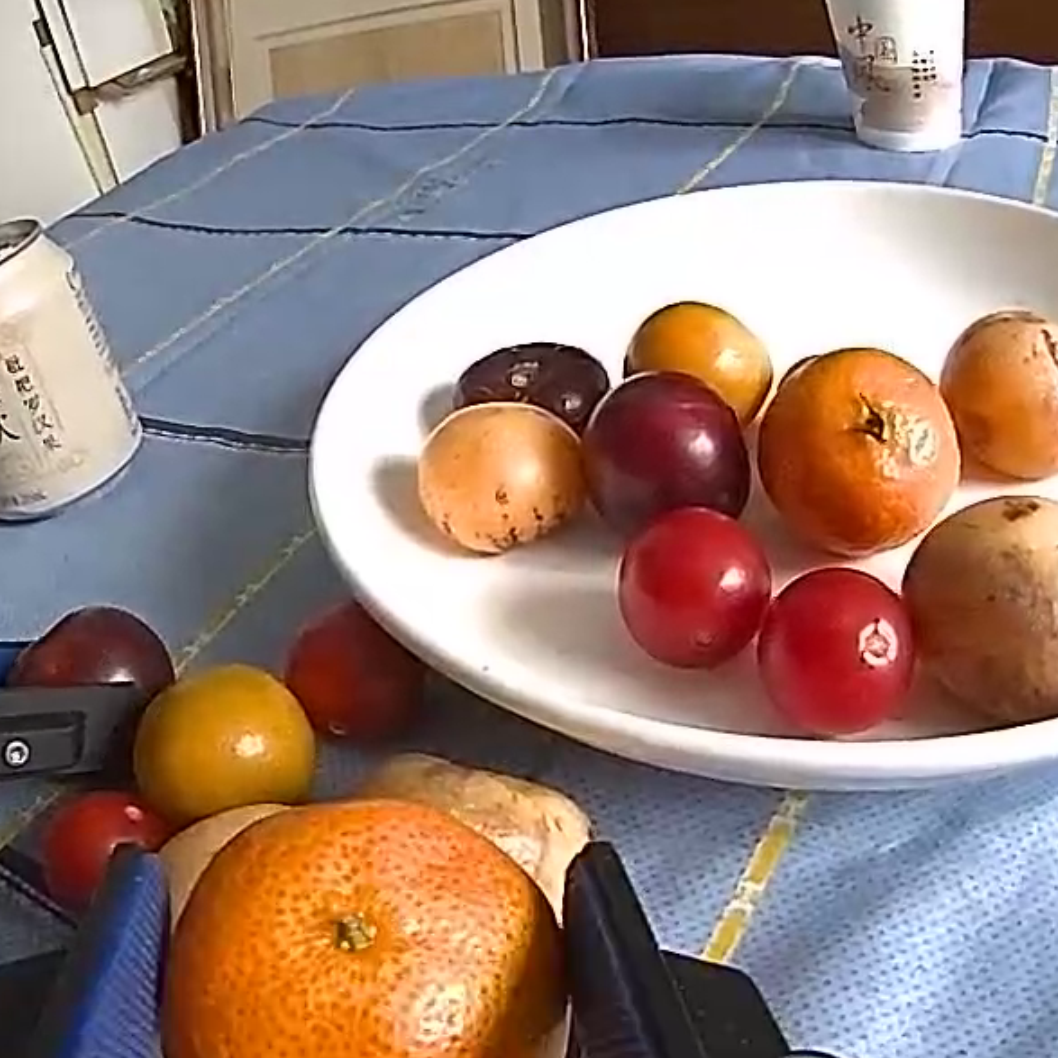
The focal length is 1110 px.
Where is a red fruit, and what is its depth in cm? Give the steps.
Pixel: (698, 577)
Endpoints: (694, 509), (694, 667)
Size in pixels = 667 - 509 = 158 px
True size ≈ 3.1 cm
Distance = focal length · true size / size in pixels = 1110 · 3.1 / 158 = 21.8 cm
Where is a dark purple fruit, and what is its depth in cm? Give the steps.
Pixel: (656, 447)
Endpoints: (585, 464), (741, 435)
Size in pixels = √((741 - 585)² + (464 - 435)²) = 159 px
True size ≈ 3.6 cm
Distance = focal length · true size / size in pixels = 1110 · 3.6 / 159 = 25.1 cm
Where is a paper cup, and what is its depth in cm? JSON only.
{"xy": [898, 8], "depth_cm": 40.2}
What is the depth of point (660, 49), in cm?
124.7
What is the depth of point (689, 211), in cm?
34.5
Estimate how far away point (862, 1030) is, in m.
0.159
